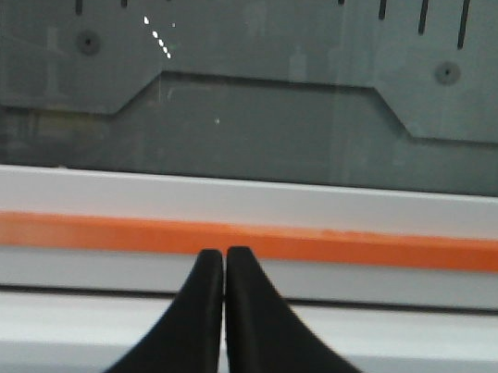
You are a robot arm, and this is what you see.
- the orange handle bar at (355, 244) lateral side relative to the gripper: right
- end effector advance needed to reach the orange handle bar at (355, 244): 0.23 m
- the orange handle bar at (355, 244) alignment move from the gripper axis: 0.11 m to the right and 0.13 m down
